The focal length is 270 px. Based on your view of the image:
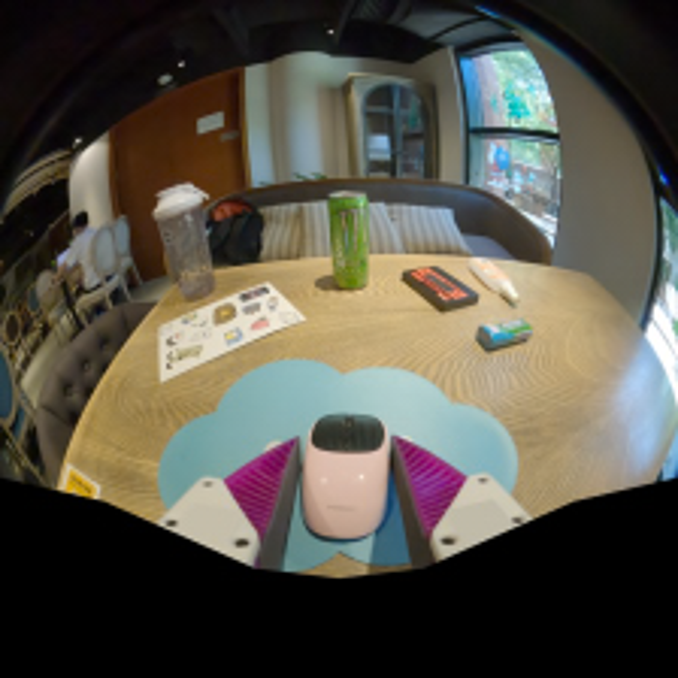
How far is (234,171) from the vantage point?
2.266 meters

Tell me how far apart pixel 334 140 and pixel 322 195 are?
4.887 ft

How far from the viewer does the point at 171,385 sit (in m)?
0.268

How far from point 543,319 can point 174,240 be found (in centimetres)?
62.3

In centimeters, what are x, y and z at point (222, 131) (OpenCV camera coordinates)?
(-126.7, -223.7, 195.5)

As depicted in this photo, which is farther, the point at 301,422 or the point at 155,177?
the point at 155,177

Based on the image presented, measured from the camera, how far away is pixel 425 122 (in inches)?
73.00

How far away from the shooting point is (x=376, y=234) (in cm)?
108.9

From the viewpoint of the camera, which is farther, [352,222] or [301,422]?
[352,222]

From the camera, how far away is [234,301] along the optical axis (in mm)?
420

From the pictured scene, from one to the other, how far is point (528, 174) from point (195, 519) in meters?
2.113

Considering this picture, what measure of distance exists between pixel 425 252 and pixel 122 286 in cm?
274.3

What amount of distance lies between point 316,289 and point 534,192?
70.46 inches

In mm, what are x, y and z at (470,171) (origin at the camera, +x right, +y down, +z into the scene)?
(1128, -1439, 1720)

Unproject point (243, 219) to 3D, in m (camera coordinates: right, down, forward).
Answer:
(-0.494, -0.613, 1.206)

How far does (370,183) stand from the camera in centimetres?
123.7

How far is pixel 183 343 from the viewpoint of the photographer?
333 millimetres

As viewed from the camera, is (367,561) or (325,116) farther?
(325,116)

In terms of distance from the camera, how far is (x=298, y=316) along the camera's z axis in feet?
1.202

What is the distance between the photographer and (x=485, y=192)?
1169 mm

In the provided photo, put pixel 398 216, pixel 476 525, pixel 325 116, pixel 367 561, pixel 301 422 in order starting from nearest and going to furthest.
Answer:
pixel 476 525
pixel 367 561
pixel 301 422
pixel 398 216
pixel 325 116

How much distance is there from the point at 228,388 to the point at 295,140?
107.61 inches

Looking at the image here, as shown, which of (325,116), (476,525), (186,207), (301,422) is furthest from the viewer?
(325,116)
